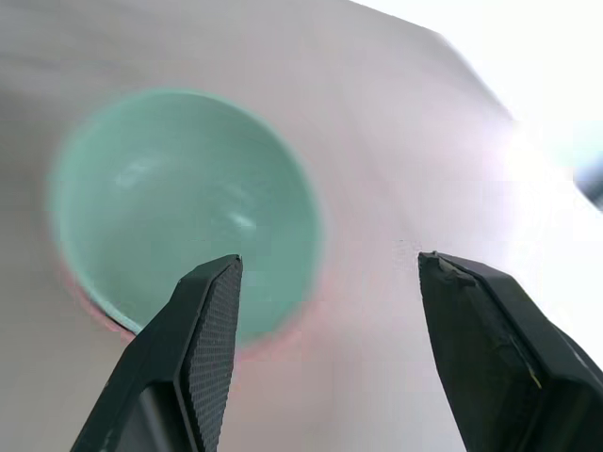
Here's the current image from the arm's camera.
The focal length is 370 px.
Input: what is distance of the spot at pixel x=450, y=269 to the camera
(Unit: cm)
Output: 8.3
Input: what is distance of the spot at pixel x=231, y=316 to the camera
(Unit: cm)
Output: 9.0
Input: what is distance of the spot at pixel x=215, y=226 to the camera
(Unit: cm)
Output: 22.2
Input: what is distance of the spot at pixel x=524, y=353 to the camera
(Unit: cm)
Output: 6.1
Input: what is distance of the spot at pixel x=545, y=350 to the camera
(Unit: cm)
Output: 6.0
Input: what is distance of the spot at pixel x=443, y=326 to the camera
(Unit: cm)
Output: 8.5
